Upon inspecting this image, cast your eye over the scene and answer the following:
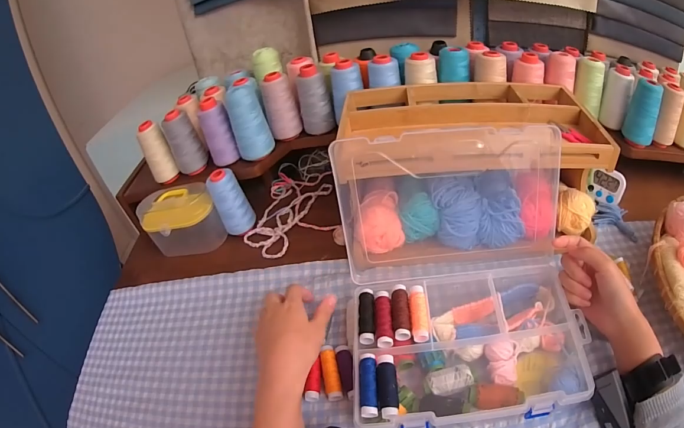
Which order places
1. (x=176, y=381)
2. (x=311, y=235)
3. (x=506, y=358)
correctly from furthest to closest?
(x=311, y=235) > (x=176, y=381) > (x=506, y=358)

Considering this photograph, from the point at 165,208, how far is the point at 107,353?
0.246 meters

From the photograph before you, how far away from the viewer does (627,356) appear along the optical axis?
0.850 ft

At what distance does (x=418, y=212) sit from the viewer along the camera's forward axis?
43.0cm

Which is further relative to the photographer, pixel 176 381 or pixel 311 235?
pixel 311 235

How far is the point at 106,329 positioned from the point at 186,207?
0.808 feet

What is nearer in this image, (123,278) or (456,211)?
(456,211)

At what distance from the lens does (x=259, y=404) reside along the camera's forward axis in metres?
0.288

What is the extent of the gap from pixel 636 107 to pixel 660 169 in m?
0.230

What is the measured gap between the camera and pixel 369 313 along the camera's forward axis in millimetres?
367

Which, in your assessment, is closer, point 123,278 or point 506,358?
point 506,358

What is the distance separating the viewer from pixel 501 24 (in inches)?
20.11

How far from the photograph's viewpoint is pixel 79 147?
92.3cm

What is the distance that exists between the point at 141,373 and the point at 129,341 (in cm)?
7.0

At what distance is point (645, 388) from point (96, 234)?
1.455 metres

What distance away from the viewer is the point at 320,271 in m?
0.476

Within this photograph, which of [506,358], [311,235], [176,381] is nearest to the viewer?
[506,358]

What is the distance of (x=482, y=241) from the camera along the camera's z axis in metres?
0.431

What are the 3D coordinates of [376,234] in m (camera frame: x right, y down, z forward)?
(0.041, 0.024, 0.429)

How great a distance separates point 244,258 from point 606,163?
1.645ft

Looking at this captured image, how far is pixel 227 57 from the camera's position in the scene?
0.597 m

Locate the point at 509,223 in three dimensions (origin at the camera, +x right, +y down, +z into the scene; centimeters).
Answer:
(20.2, 0.8, 40.9)

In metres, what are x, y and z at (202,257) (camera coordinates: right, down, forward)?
(-0.225, 0.062, 0.548)
